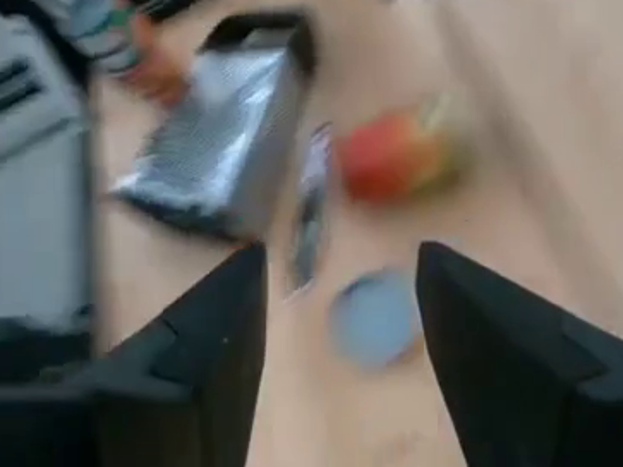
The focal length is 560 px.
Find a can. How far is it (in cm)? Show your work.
Location: (112, 30)
Opposite edges: (105, 74), (150, 23)
Span in pixels = √((150 − 105)² + (74 − 23)²) = 68 px
True span ≈ 6.8 cm
Depth = focal length × true span ÷ span in pixels = 560 × 6.8 ÷ 68 = 56.0 cm
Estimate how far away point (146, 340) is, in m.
0.065
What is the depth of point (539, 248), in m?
0.397
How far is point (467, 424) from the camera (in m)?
0.084
